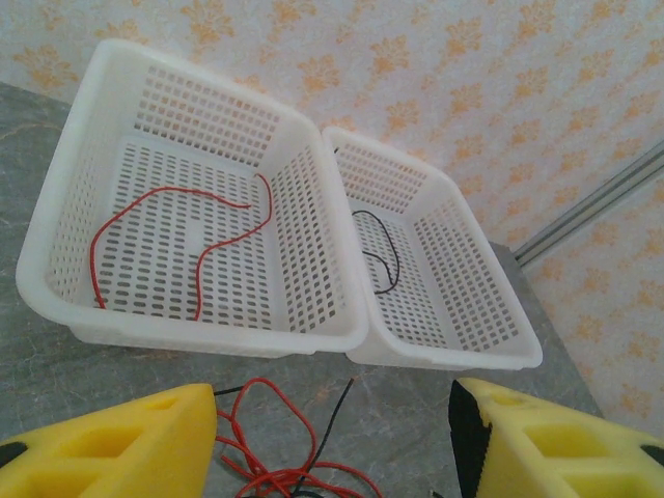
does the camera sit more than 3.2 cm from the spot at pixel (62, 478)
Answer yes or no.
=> yes
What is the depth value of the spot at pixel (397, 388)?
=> around 48.1 cm
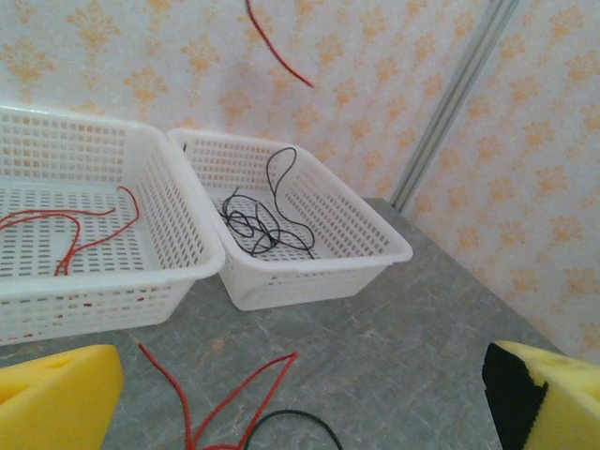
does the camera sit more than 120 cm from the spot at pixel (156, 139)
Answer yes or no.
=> no
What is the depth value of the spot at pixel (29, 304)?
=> around 26.7 cm
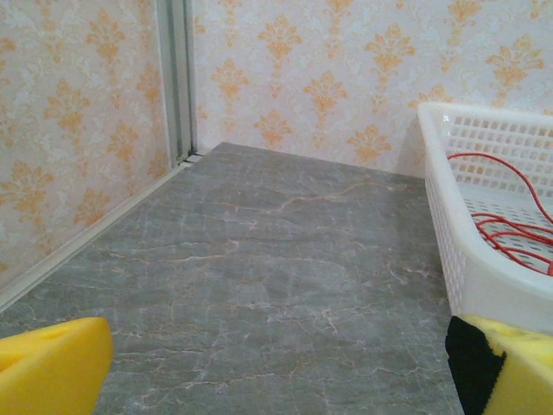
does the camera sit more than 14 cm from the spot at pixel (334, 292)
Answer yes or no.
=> yes
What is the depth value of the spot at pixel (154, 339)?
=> around 22.7 cm
